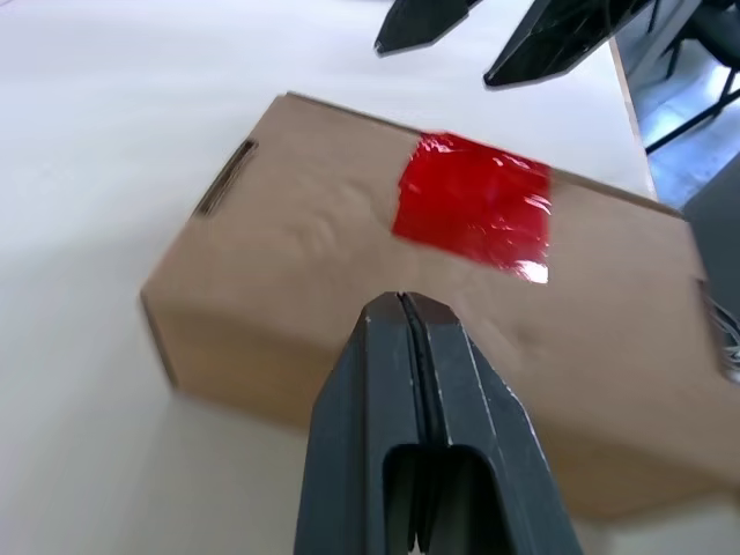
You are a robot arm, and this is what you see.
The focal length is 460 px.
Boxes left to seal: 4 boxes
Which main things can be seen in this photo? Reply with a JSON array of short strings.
["cardboard box", "shiny red patch", "white table", "dark gripper fingers", "chair legs"]
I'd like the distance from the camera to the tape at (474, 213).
Somewhere near 5.6 inches.
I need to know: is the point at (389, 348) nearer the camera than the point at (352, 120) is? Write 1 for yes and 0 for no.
1
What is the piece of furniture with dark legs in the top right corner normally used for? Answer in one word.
Sitting
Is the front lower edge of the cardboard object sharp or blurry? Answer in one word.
Blurry
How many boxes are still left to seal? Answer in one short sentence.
There are 4 boxes left to seal.
